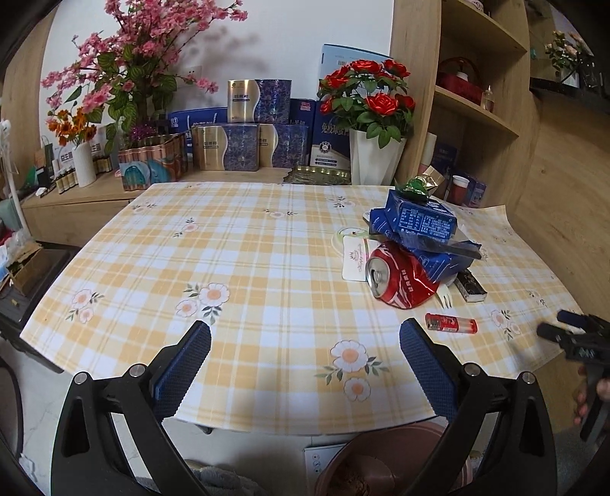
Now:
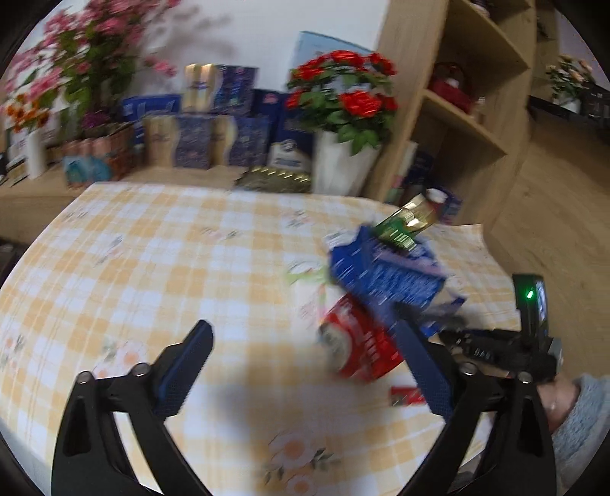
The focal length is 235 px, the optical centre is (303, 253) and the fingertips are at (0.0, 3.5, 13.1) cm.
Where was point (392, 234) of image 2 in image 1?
[412, 189]
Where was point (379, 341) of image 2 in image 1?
[413, 274]
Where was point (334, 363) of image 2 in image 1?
[378, 290]
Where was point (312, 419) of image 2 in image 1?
[364, 332]
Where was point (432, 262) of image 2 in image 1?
[445, 211]
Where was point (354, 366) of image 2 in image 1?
[394, 288]
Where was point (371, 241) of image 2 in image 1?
[398, 197]
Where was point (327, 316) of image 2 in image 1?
[370, 255]
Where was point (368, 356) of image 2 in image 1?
[405, 286]
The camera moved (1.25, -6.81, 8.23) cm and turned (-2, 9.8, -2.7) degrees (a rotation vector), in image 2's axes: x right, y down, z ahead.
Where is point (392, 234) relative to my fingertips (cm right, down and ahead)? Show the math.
In image 1: (412, 189)
Lens distortion: too large to triangulate
Depth: about 20.3 cm
Right of the camera: about 8.2 cm
Down from the camera: about -1.8 cm
Offset = (right, down, depth) - fingertips = (8.2, -1.8, 20.3) - (0.0, 3.5, 13.1) = (8.2, -5.3, 7.2) cm
Would the fingertips close on that exact spot? no
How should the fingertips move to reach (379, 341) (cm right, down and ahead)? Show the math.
In image 1: (413, 274)
Lens distortion: too large to triangulate
Depth: about 21.0 cm
Right of the camera: about 7.4 cm
Down from the camera: about 8.6 cm
Offset = (right, down, depth) - fingertips = (7.4, 8.6, 21.0) - (0.0, 3.5, 13.1) = (7.4, 5.1, 7.9) cm
Would the fingertips close on that exact spot? no
